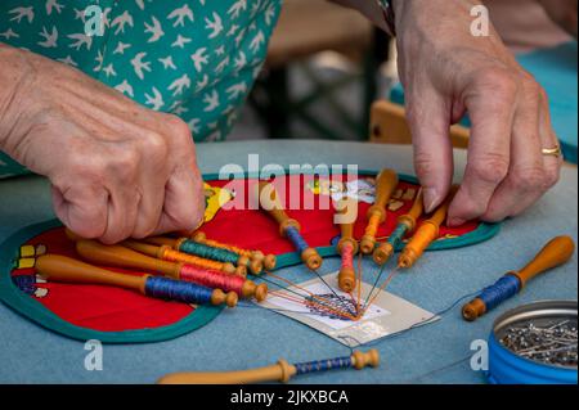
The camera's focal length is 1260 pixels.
<question>Find the distance between the colored thread wound on bobbin at 178,291 and the camera. I need it in centimetres. Roughly is fine.</question>
<answer>68 cm.</answer>
<question>I'm curious how wide the colored thread wound on bobbin at 178,291 is. I need it in centimetres. Roughly is fine.</question>
<answer>1 cm.</answer>
<question>What is the length of the colored thread wound on bobbin at 178,291 at its widest or tallest, whichever is longer (centimetres)? Roughly is fine.</question>
<answer>4 cm.</answer>
